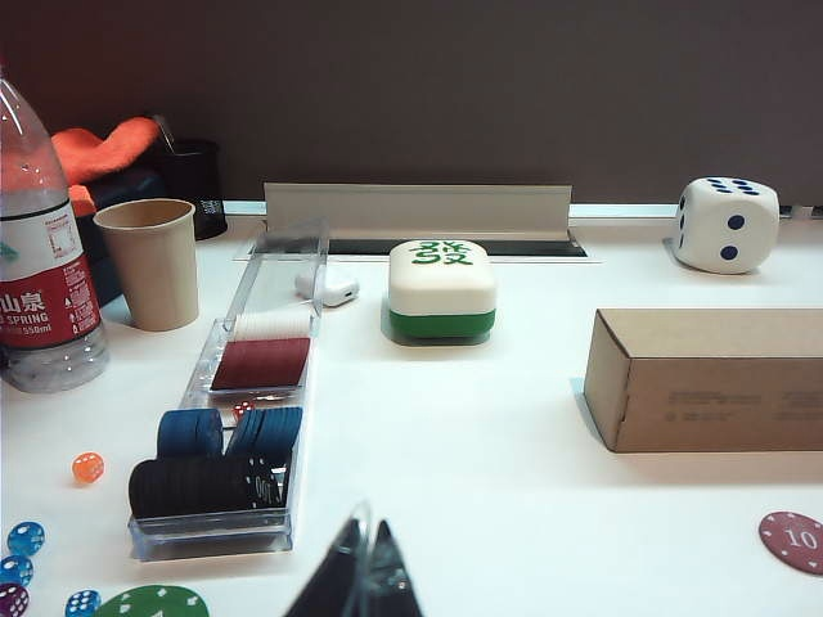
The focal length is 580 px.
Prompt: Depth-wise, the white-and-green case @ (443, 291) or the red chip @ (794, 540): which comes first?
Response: red chip

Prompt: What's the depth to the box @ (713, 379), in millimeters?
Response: 338

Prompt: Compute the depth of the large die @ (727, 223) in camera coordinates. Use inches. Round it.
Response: 23

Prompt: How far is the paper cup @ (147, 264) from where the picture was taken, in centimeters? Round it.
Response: 45

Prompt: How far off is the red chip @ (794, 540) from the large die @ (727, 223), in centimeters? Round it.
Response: 37

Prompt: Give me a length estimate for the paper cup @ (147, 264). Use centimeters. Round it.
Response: 11

